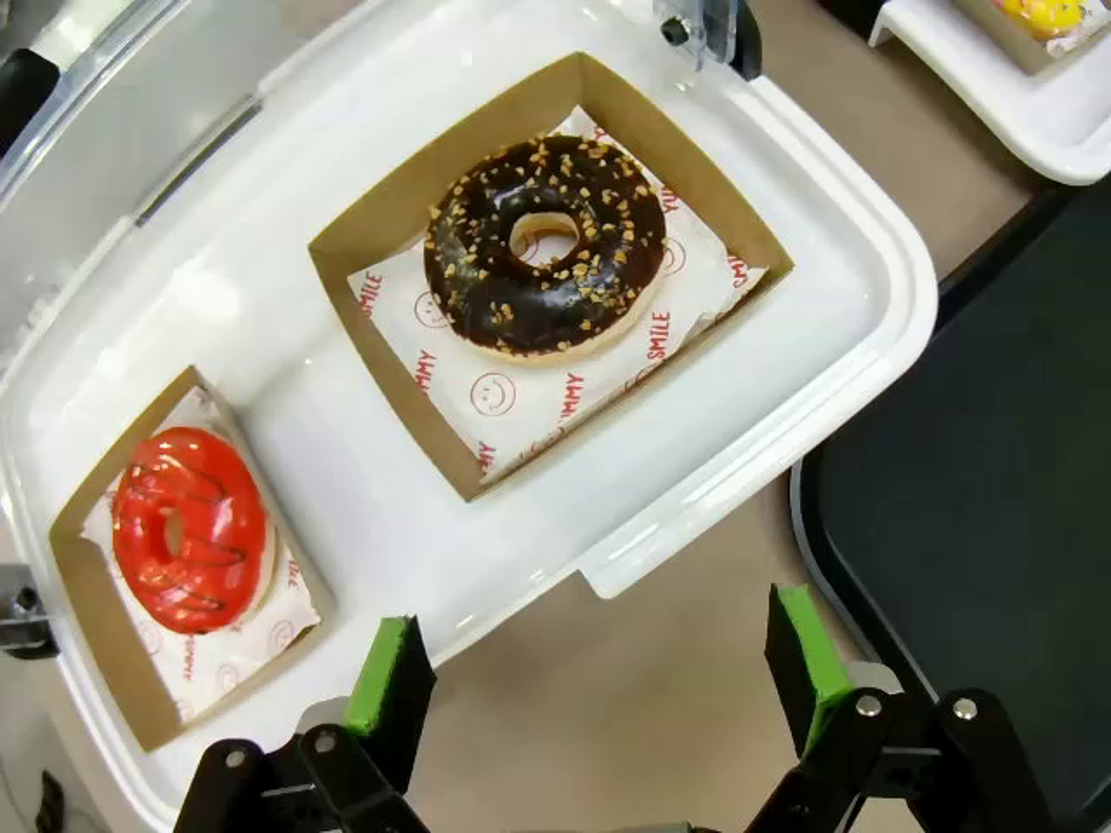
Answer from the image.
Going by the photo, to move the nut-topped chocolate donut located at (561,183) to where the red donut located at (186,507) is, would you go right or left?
left

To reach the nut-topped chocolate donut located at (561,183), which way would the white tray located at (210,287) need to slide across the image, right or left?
right

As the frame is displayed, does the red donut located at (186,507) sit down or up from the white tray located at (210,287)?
down

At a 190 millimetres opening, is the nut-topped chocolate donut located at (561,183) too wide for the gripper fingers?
Nope

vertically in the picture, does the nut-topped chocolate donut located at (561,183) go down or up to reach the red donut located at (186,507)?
down

